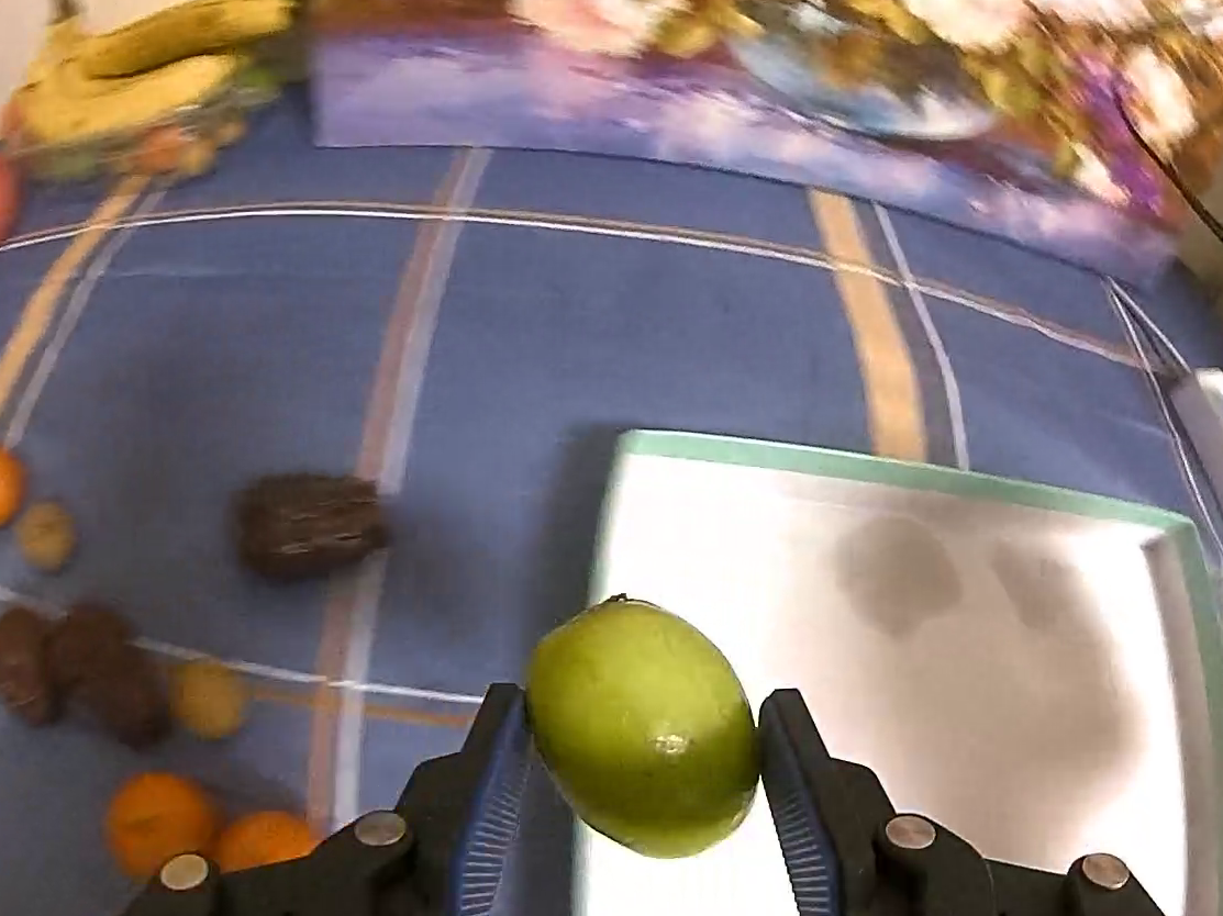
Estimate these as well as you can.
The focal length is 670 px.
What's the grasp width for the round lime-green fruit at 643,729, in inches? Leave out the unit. 1.4
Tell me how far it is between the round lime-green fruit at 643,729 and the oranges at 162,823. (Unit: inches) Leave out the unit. 6.3
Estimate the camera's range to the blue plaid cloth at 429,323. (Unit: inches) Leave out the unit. 10.6
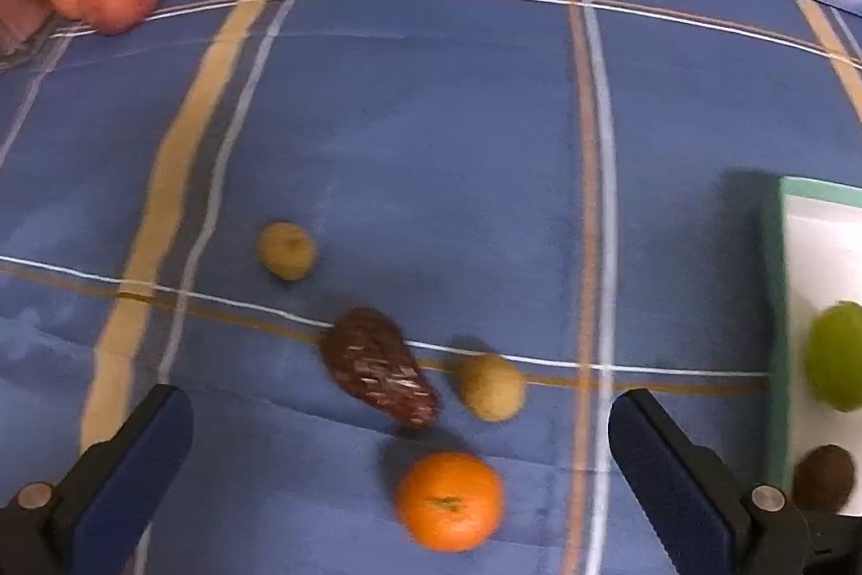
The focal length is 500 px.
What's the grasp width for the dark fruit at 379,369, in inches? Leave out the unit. 1.2
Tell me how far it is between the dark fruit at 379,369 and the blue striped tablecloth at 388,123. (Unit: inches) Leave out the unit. 5.3
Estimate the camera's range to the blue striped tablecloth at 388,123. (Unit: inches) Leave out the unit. 10.3
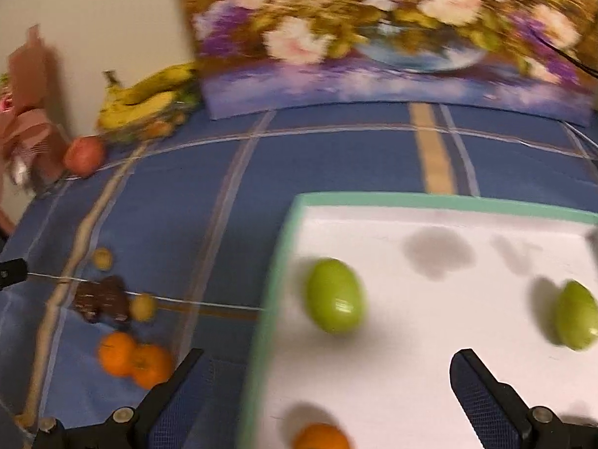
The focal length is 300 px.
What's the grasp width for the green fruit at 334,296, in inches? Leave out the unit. 1.5
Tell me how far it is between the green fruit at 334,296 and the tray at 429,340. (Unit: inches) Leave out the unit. 2.9
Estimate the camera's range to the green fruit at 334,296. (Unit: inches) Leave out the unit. 7.2
